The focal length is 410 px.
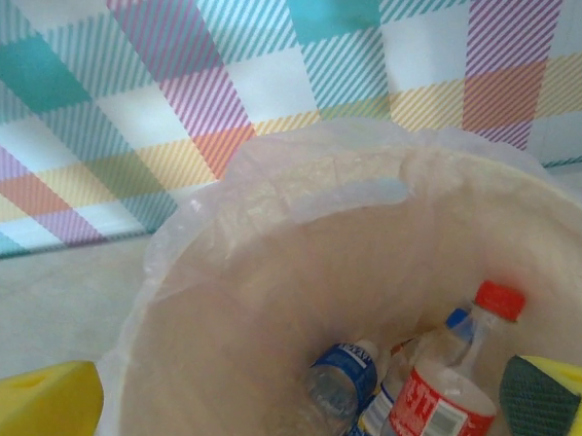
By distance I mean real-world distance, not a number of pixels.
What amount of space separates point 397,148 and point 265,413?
0.844ft

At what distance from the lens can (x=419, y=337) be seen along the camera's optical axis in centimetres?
38.8

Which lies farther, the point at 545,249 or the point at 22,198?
the point at 22,198

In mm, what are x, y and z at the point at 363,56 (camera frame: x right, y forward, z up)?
(80, 446, 178)

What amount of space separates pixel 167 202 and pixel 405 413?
0.495 meters

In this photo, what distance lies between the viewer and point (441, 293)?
33.7 cm

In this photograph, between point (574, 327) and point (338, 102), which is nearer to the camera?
point (574, 327)

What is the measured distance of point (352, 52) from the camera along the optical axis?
0.444 meters

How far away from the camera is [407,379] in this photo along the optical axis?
0.952ft

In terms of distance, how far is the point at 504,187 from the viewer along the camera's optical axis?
22.8 centimetres

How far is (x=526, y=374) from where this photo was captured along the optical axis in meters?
0.082

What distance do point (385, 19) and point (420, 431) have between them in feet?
1.238

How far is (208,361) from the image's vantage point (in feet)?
0.928

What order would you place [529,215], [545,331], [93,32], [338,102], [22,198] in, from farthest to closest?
[22,198] → [338,102] → [93,32] → [545,331] → [529,215]

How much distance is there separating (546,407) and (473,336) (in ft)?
0.761

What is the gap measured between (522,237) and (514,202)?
0.027 m

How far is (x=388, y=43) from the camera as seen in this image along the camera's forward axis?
17.13 inches

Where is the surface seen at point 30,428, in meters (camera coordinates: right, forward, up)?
(-0.046, 0.070, -0.037)

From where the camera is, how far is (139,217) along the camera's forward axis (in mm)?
687

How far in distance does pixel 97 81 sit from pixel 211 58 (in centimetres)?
14.3

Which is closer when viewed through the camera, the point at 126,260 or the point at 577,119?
the point at 577,119

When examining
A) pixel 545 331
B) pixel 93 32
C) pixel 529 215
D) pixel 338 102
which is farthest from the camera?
pixel 338 102

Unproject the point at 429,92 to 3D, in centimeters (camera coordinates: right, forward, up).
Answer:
(16.5, 48.2, 15.0)
